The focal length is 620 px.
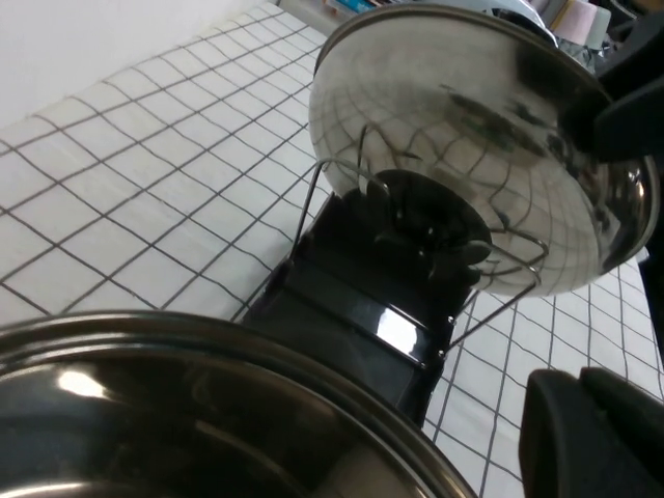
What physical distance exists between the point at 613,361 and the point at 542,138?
1.271ft

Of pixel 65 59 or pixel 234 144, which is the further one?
pixel 234 144

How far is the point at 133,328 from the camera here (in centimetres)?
23.5

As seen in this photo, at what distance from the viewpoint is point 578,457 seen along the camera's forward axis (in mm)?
81

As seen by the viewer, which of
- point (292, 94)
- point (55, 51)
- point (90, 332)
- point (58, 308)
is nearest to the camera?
point (90, 332)

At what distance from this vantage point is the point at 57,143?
0.472m

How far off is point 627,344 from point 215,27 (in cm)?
56.6

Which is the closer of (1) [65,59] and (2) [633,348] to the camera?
(1) [65,59]

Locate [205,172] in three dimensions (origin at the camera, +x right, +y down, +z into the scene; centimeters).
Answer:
(-10.3, -7.1, 52.5)

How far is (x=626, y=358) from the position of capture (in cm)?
60.3

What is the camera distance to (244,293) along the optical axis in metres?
0.443

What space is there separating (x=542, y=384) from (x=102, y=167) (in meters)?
0.432

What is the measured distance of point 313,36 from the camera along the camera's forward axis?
865 millimetres

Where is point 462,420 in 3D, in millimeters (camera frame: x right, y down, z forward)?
(96, 118, 453)

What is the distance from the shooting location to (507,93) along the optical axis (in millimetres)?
270

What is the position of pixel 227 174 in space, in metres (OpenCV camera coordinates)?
(-0.086, -0.071, 0.537)

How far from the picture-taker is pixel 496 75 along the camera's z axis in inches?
10.68

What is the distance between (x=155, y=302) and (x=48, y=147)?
0.156 metres

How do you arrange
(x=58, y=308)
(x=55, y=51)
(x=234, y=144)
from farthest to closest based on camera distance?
(x=234, y=144)
(x=55, y=51)
(x=58, y=308)

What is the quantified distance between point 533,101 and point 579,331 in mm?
394

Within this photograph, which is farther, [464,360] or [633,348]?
[633,348]

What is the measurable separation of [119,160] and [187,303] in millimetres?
147

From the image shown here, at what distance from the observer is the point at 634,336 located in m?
0.639
